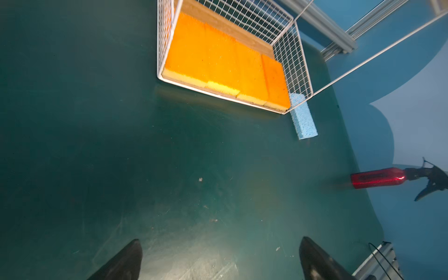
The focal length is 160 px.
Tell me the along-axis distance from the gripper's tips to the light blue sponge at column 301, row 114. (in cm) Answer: 33.9
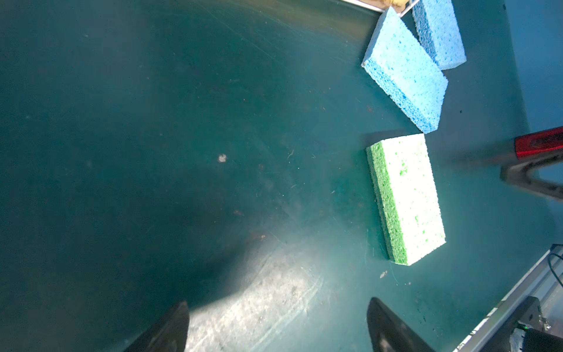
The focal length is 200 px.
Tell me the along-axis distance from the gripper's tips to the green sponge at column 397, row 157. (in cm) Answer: 11.9
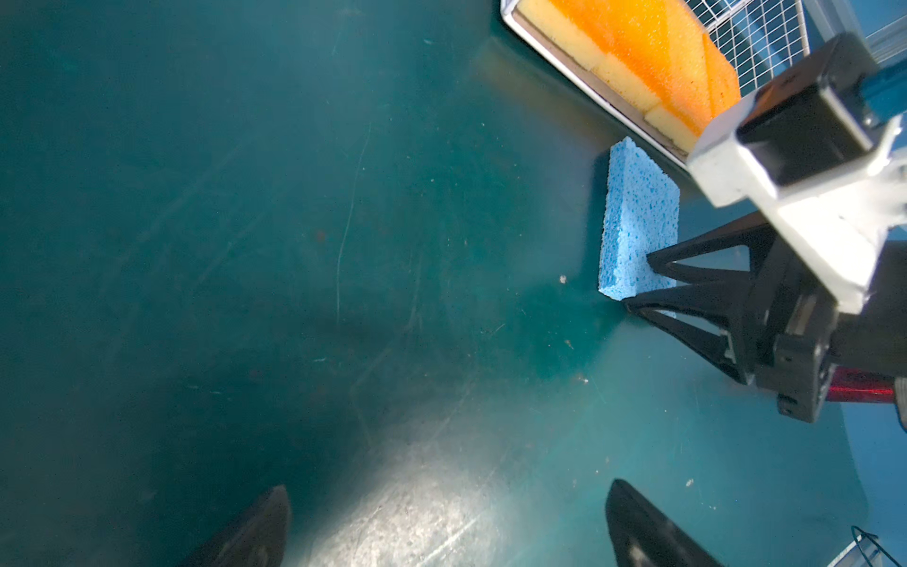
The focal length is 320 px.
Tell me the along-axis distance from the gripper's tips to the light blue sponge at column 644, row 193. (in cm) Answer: 18.6
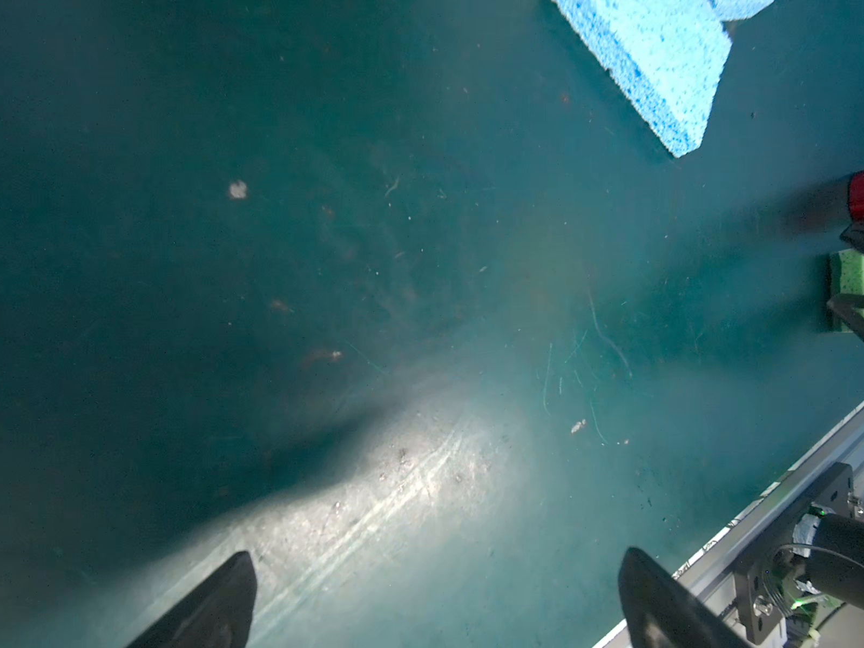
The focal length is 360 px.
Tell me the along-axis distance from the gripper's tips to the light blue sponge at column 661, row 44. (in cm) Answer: 18.1
